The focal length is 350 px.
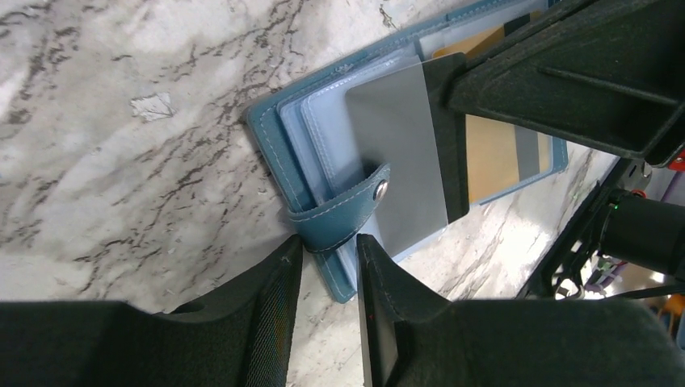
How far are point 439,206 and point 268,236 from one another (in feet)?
0.272

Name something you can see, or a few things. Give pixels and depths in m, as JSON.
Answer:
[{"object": "grey card", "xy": [396, 161], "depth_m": 0.150}, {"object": "yellow-orange card", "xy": [489, 153], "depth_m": 0.173}]

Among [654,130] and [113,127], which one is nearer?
[113,127]

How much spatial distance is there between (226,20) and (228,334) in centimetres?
10.1

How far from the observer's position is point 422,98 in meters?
0.146

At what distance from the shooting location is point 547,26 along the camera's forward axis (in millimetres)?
135

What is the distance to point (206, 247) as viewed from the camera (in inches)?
5.11

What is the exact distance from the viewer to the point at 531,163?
0.186m

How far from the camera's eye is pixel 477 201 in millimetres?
184

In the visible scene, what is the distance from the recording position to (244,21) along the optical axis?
0.117 m

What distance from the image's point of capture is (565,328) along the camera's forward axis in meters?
0.032

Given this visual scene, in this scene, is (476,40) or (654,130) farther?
(476,40)

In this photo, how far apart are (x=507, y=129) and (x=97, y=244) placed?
0.581ft

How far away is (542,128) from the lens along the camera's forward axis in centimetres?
14.4

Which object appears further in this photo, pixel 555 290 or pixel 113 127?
pixel 555 290

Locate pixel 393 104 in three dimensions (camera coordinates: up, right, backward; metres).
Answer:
(0.038, 0.019, -0.141)

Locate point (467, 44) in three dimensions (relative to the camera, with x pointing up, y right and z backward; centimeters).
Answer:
(6.8, 5.4, -15.4)

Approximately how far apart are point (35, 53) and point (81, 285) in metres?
0.069
